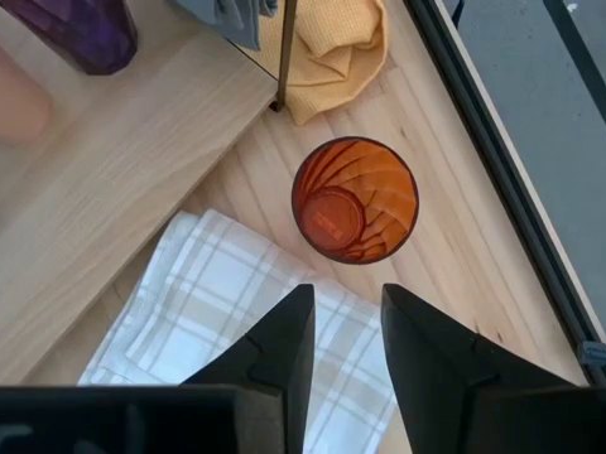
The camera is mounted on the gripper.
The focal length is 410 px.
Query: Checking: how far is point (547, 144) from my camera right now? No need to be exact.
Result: Approximately 52 inches
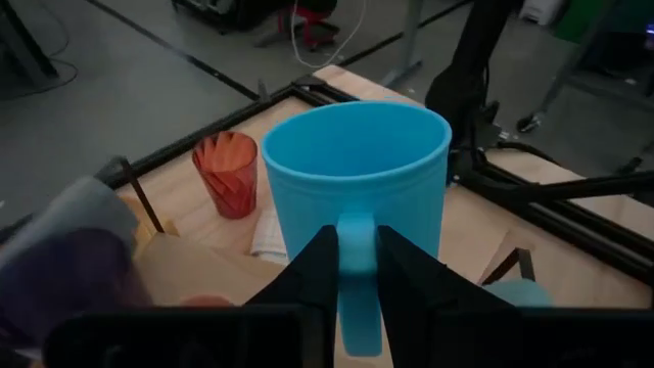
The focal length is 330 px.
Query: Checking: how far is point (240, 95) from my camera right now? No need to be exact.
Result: Approximately 92 inches
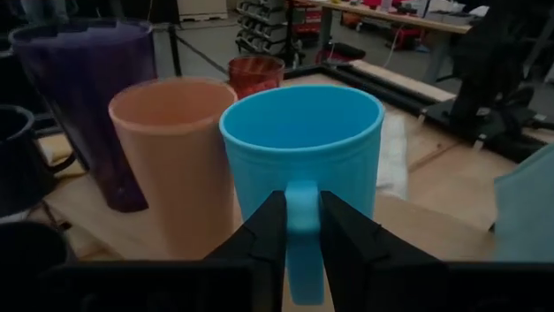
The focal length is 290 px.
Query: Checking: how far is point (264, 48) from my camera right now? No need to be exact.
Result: Approximately 135 inches
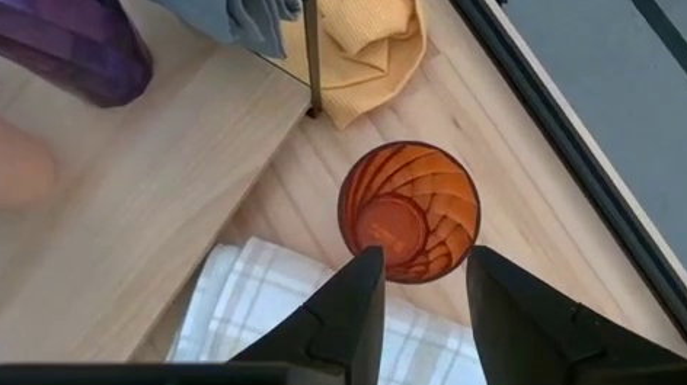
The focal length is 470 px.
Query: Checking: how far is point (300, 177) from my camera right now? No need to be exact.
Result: Approximately 16 inches
